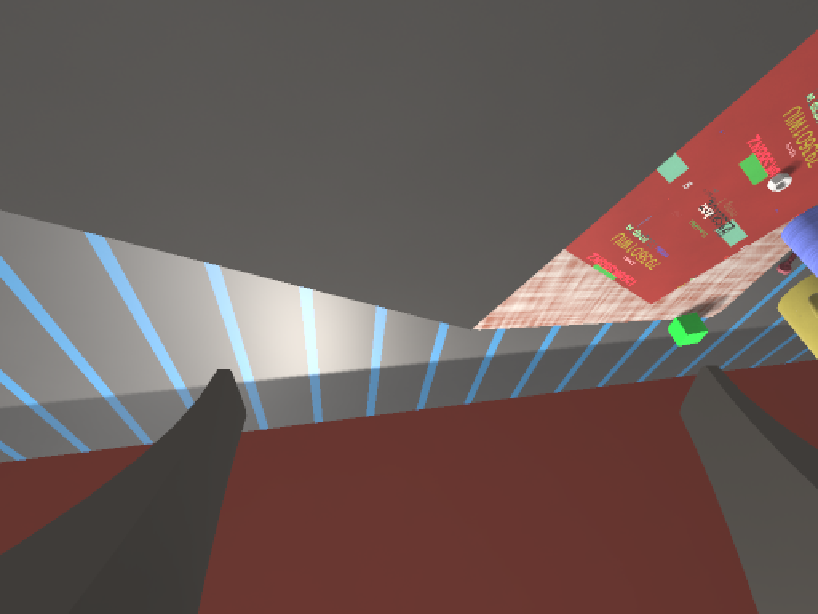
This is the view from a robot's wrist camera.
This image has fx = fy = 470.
How far ahead of the fingertips, in the direction they point, is the bolt at (786,264), in cm? Round it.
=> 26
How far do I need to slide sideways to line up with the bolt at (786,264), in cm? Round it.
=> right 30
How far ahead along the tool axis is the nut at (780,183) from the TCP, in cm? Round it.
=> 20
Gripper fingertips — closer to the book at (716,187) or the block at (687,330)?
=> book
